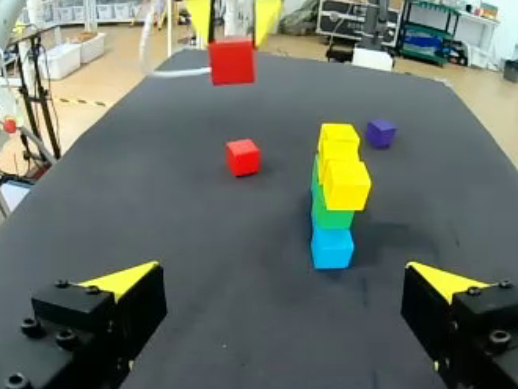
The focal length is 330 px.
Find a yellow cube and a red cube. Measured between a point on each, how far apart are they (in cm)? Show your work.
Yellow cube: at (346, 185), depth ≈ 25.3 cm
Red cube: at (231, 57), depth ≈ 22.2 cm
Gap across the image ≈ 12.4 cm
Depth gap = 25.3 − 22.2 = 3.1 cm
Distance = √(gap across the image² + depth gap²) = √(12.4² + 3.1²) = 12.8 cm
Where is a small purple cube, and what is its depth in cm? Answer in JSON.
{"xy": [382, 132], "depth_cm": 46.0}
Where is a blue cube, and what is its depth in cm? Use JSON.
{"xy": [333, 248], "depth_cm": 27.2}
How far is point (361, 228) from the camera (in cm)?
33.3
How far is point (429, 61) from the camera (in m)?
3.818
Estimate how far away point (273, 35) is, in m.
4.040
